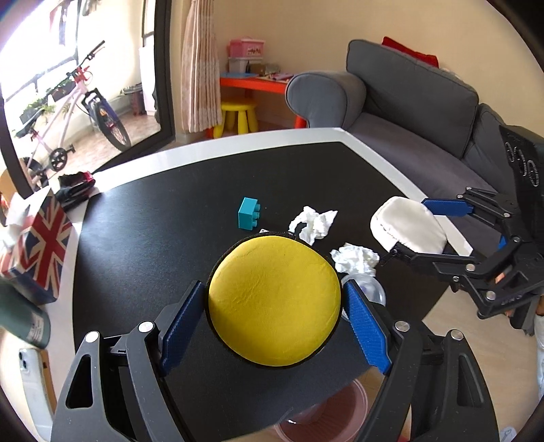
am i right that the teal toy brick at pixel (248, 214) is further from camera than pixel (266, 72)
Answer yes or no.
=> no
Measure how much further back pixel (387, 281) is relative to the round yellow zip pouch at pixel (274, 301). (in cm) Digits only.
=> 15.3
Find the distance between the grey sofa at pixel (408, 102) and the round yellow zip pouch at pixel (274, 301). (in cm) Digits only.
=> 117.5
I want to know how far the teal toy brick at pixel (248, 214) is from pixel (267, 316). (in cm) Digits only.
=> 18.3
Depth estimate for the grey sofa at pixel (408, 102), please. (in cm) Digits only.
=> 75.7
